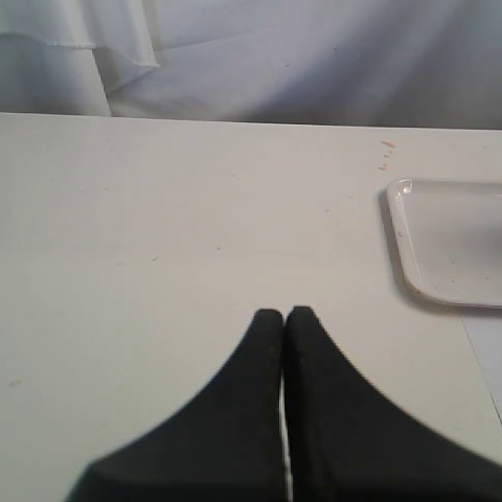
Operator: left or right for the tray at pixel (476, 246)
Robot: Right
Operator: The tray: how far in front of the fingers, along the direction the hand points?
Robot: 13.1 inches
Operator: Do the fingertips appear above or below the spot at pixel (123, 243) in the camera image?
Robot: Below
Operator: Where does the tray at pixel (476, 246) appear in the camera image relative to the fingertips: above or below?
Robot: Above
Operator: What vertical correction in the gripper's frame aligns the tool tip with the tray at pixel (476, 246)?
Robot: 4.3 inches down
